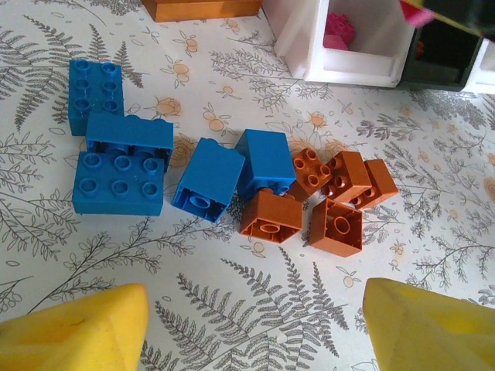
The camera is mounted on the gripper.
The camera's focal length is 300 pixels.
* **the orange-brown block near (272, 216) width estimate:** 3.9 cm
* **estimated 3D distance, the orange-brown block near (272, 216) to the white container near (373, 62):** 20.8 cm
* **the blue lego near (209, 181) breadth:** 3.1 cm
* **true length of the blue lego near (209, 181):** 4.8 cm
